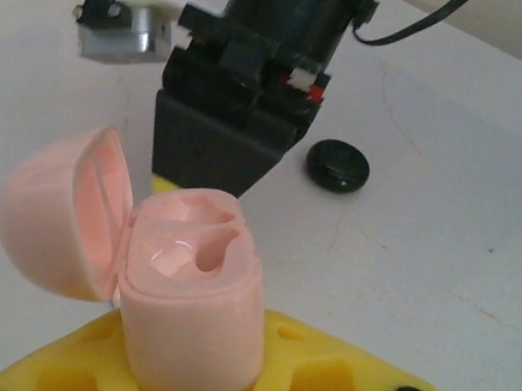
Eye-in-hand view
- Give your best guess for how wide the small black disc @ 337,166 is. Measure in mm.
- Around 49 mm across.
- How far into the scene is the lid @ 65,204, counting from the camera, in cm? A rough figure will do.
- About 6 cm.
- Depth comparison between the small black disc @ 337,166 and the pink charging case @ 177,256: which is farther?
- The small black disc is farther.
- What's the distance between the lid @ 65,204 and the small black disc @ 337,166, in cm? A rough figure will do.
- approx 32 cm
